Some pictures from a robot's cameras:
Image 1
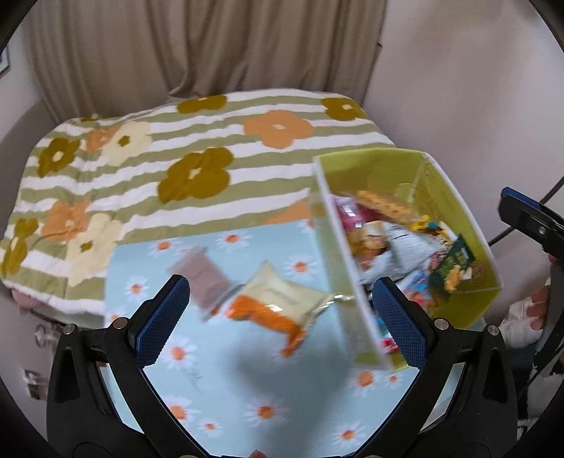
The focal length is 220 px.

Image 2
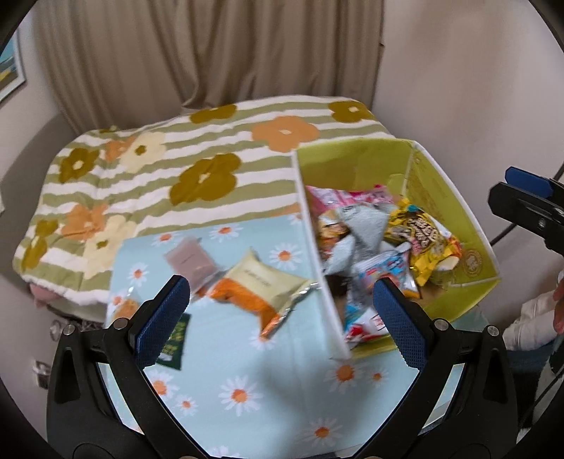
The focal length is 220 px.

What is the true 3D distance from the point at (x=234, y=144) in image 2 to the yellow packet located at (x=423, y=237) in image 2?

0.826 meters

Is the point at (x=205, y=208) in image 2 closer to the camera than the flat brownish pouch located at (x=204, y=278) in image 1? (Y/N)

N

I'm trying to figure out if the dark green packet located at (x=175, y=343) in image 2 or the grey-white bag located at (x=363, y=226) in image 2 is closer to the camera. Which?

the grey-white bag

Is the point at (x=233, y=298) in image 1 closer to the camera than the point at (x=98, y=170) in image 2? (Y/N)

Y

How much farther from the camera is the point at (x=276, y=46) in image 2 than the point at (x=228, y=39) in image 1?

0.132 meters

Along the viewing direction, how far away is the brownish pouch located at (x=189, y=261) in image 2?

0.326 meters

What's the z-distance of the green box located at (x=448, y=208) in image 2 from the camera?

0.288 meters

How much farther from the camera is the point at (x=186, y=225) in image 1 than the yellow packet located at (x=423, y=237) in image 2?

0.331 meters

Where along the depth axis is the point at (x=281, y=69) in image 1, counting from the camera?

1.104 meters

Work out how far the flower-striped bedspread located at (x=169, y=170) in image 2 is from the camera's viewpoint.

0.813 meters

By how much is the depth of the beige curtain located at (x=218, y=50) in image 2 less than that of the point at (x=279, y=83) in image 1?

0.260 meters

